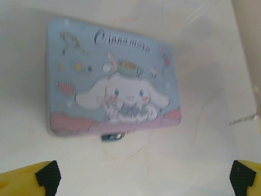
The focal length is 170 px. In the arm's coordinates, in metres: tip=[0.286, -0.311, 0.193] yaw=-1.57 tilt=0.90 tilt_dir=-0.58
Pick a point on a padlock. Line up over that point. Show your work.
Padlock: at (112, 137)
Going straight down, the gripper lands at: (71, 159)
Error right in the picture ≈ 0.057 m
Error up in the picture ≈ 0.031 m
Picture right, in the arm's axes = (cos(yaw), sin(yaw)) = (cos(-1.57), sin(-1.57)) = (0.001, -1.000)
Picture up, in the arm's axes = (-sin(yaw), cos(yaw)) = (1.000, 0.001)
Move = error right * picture right + error up * picture up = 0.057 * (0.001, -1.000) + 0.031 * (1.000, 0.001) = (0.031, -0.057) m
New position = tip + move = (0.286, -0.311) + (0.031, -0.057) = (0.317, -0.368) m
Distance to move = sqrt(0.031^2 + (-0.057)^2) = 0.065 m
Already lined up (within 0.02 m)? 0.065 >= 0.02, so no
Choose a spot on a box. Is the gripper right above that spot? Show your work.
Box: at (115, 84)
Going straight down, the gripper lands at: (71, 159)
Error right in the picture ≈ 0.025 m
Error up in the picture ≈ 0.088 m
Picture right, in the arm's axes = (cos(yaw), sin(yaw)) = (cos(-1.57), sin(-1.57)) = (0.001, -1.000)
Picture up, in the arm's axes = (-sin(yaw), cos(yaw)) = (1.000, 0.001)
Move = error right * picture right + error up * picture up = 0.025 * (0.001, -1.000) + 0.088 * (1.000, 0.001) = (0.088, -0.025) m
New position = tip + move = (0.286, -0.311) + (0.088, -0.025) = (0.374, -0.336) m
Distance to move = sqrt(0.088^2 + (-0.025)^2) = 0.091 m
Lined up (within 0.02 m)? 0.091 >= 0.02, so no
